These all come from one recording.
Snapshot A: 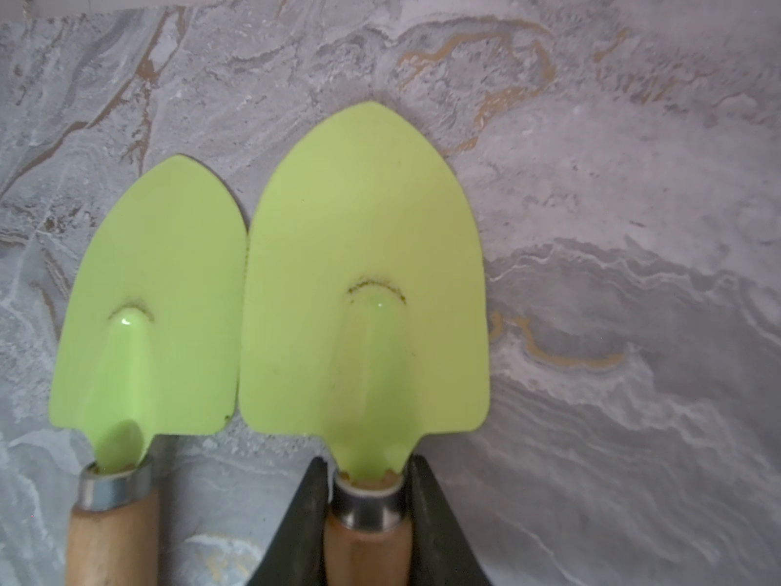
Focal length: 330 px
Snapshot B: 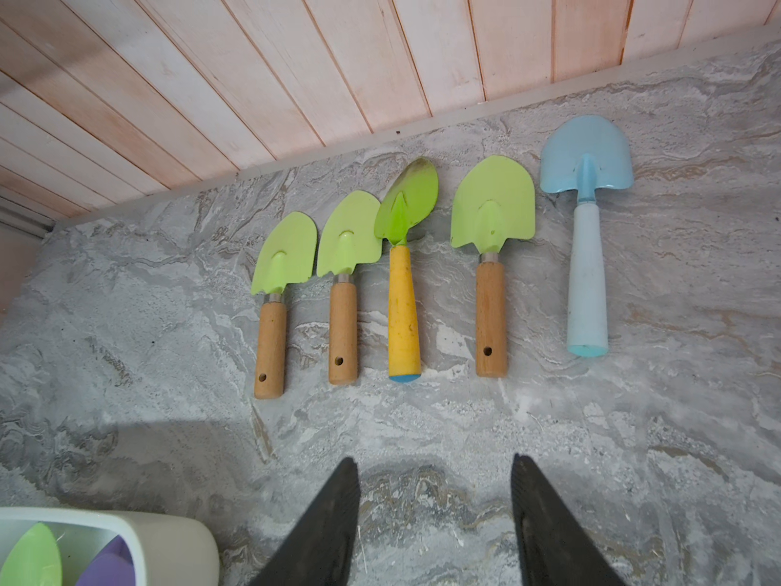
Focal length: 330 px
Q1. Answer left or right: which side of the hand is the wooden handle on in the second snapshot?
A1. left

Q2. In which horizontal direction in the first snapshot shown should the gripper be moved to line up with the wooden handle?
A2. left

